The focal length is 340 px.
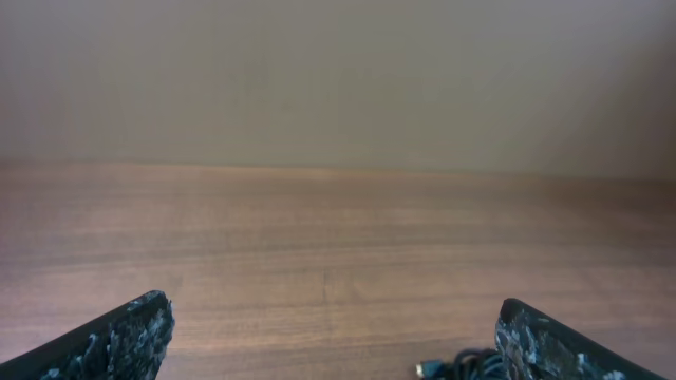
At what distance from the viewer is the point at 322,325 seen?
1.162 feet

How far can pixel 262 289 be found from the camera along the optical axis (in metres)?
0.386

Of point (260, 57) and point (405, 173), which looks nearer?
point (260, 57)

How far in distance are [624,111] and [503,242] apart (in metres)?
0.466

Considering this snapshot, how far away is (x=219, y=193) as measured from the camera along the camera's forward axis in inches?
21.35

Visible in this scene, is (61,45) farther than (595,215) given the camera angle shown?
No

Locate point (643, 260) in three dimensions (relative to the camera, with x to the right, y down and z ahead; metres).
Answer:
(0.472, 0.107, 0.523)

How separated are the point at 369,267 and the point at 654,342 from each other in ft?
1.092

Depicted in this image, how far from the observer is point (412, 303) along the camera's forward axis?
1.294ft

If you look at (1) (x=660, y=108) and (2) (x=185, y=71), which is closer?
(2) (x=185, y=71)

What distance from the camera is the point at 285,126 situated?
611 millimetres

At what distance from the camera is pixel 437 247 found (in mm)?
490

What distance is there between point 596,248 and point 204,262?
0.583 metres

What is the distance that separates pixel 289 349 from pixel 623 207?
713 mm

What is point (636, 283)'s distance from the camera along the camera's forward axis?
0.474m

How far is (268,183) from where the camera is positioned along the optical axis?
58.9cm

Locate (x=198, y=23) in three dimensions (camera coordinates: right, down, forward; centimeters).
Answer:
(-21.0, -25.1, 50.9)

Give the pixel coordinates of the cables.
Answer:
(465, 368)
